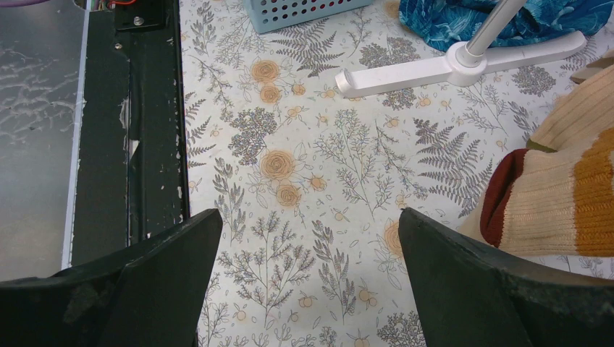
Left or right: which way must the jaws travel to line up with the blue basket at x=276, y=14? -> left
What forward advance puts the fingertips level with the blue basket at x=276, y=14 in centimeters? -> 37.8 centimeters
